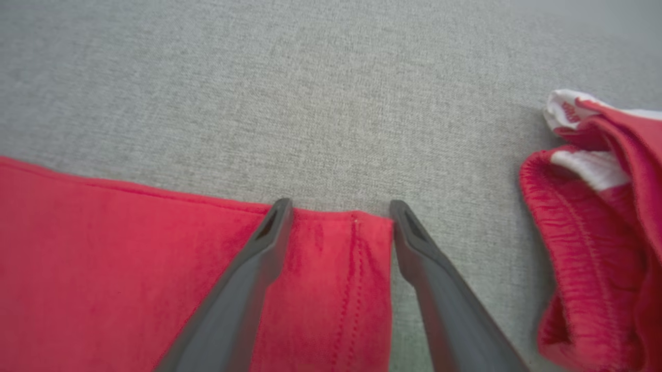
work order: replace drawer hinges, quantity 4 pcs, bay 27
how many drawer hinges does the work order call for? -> it calls for 4 pcs.
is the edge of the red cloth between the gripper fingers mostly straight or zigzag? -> mostly straight
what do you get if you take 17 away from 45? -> taking 17 away from 45 leaves 28.
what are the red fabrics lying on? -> a grey woven-looking surface
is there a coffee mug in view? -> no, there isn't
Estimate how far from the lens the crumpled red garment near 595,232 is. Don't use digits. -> nine centimetres
